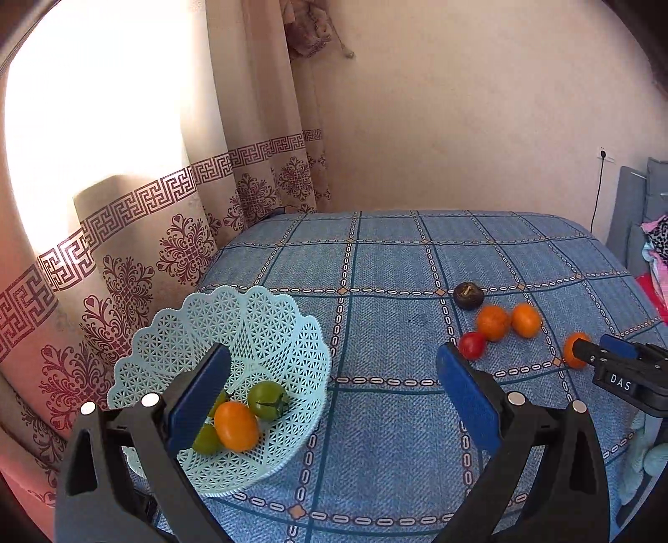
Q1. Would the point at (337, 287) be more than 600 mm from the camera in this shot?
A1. No.

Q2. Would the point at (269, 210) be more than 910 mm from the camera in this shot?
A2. No.

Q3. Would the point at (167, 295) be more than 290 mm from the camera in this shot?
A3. Yes.

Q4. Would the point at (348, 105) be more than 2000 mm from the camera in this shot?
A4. No.

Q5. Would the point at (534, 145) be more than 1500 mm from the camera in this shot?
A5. No.

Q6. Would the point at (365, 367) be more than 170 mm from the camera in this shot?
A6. Yes.

